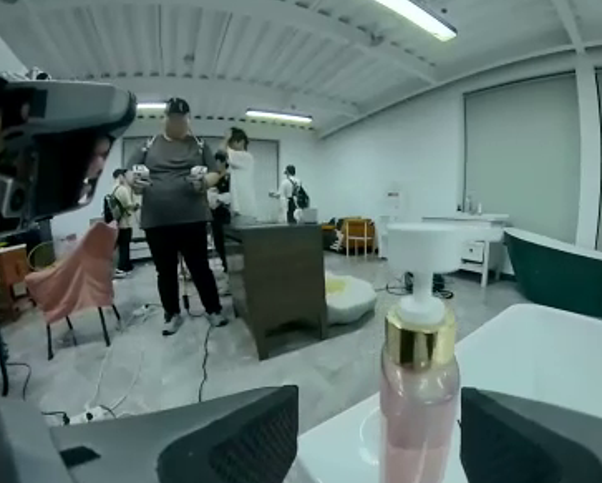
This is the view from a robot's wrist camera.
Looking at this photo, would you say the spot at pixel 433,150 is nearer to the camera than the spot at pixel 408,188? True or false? True
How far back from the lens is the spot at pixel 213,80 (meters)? It's 3.9 m away.
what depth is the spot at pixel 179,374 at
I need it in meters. It's 1.4 m away.
